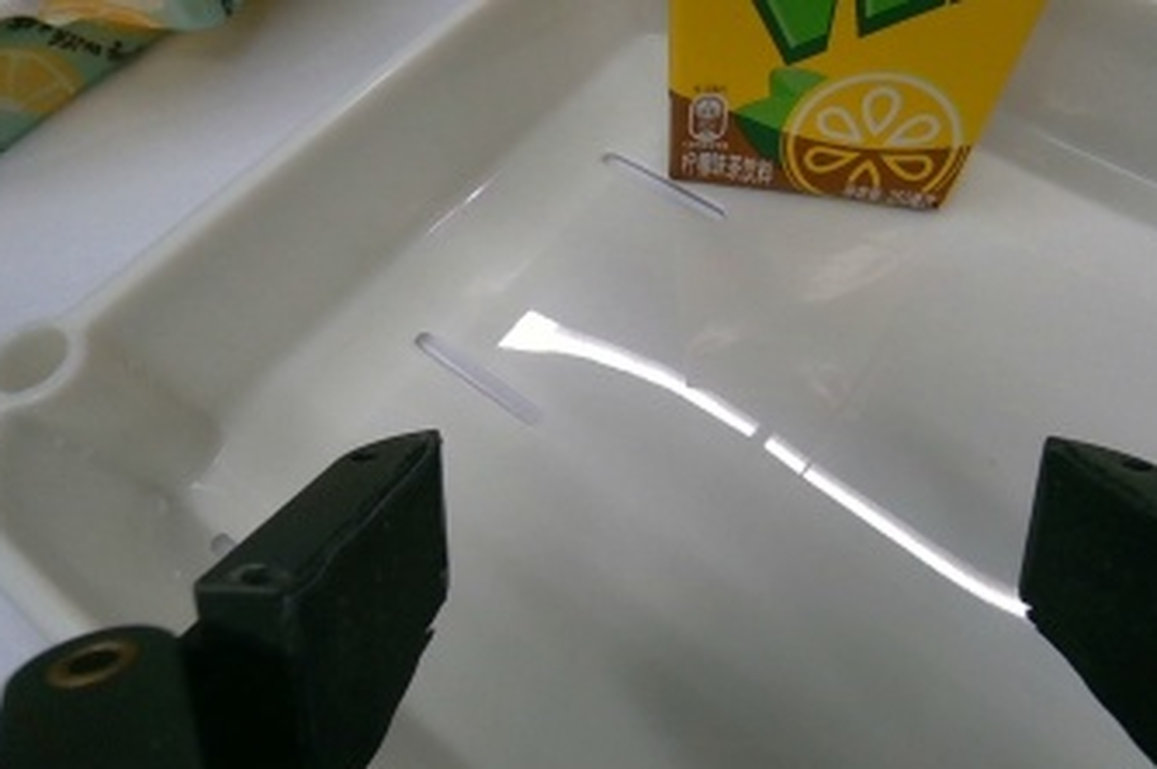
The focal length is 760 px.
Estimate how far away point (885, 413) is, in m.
0.152
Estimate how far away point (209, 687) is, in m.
0.063
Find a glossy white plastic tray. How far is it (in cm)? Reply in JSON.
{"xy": [746, 386], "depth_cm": 15.5}
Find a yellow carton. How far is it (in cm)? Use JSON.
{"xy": [833, 95], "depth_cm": 15.0}
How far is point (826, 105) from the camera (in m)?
0.152
